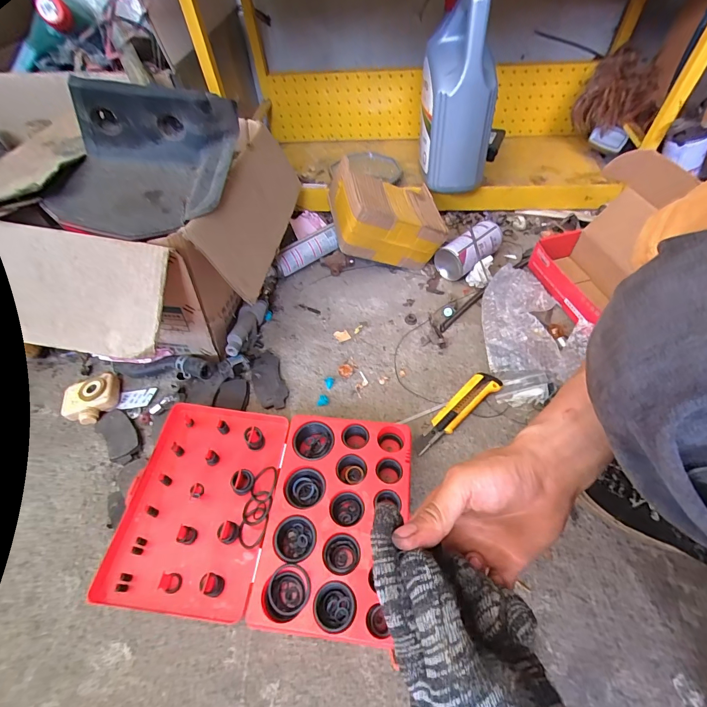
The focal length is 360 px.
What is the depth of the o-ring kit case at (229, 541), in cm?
44.2
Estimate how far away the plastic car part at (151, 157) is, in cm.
41.0
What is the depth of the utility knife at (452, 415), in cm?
52.4
